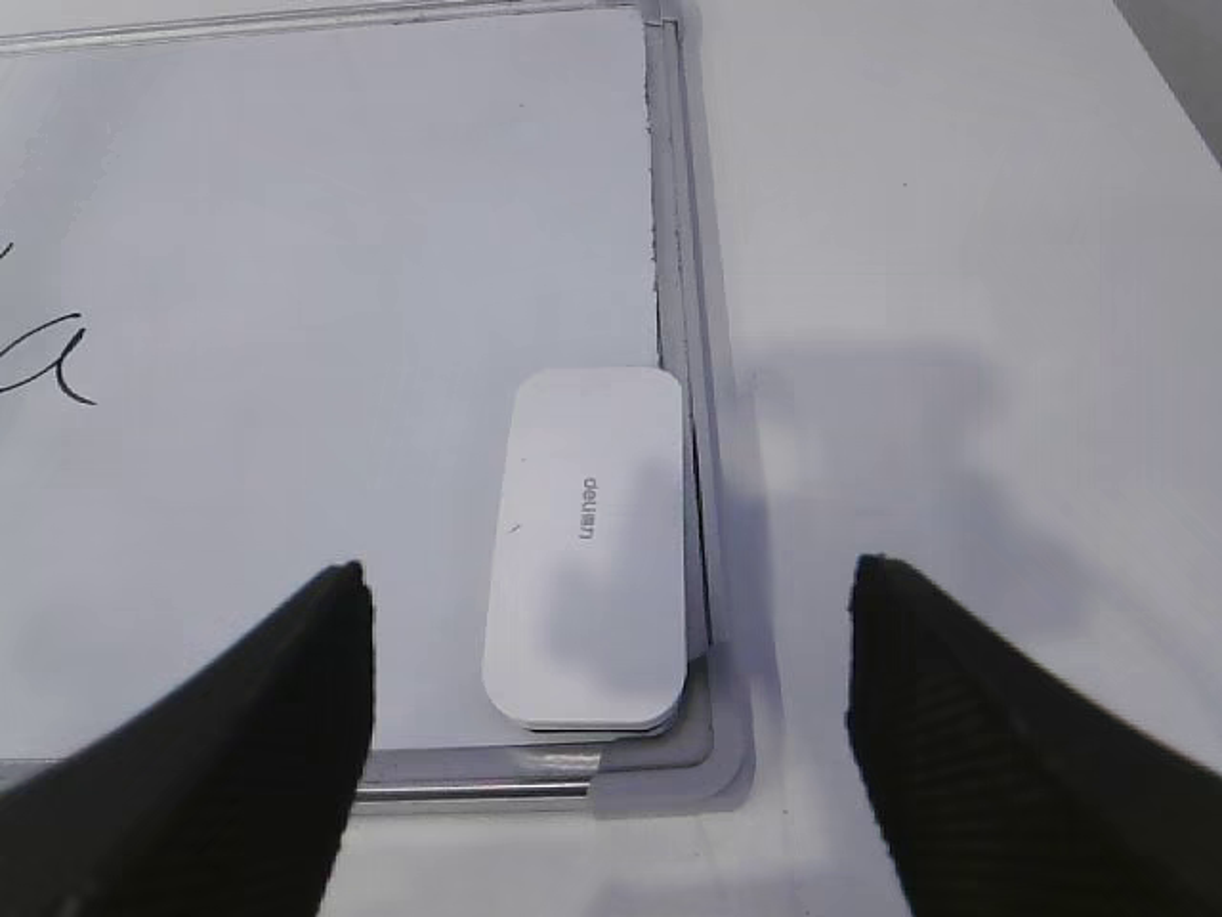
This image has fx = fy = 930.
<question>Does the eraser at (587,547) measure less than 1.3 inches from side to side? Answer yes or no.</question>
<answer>no</answer>
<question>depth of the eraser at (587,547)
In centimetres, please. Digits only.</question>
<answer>29.9</answer>
